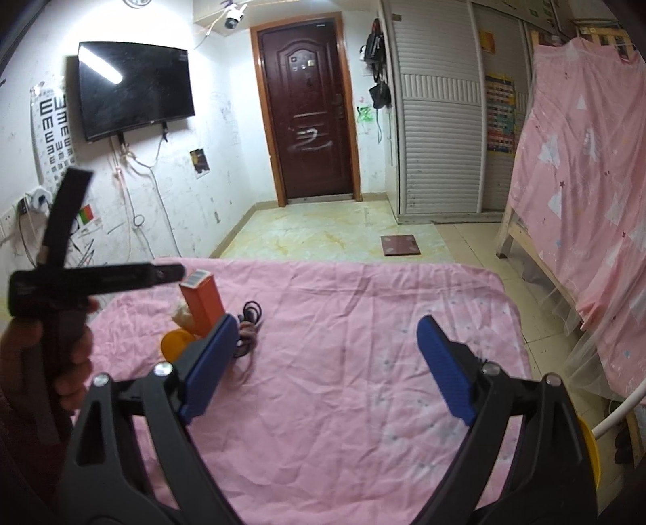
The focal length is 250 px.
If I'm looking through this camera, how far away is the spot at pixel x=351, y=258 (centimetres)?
Roughly 172.4 centimetres from the viewpoint.
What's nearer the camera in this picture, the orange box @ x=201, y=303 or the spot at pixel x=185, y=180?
That would be the orange box @ x=201, y=303.
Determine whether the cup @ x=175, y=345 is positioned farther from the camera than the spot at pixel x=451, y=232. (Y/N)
N
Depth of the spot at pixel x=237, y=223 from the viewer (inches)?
Estimated at 91.1 inches.
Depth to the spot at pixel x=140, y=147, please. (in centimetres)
102.4 centimetres.
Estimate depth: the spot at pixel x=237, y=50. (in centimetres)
It's 177.7 centimetres away.
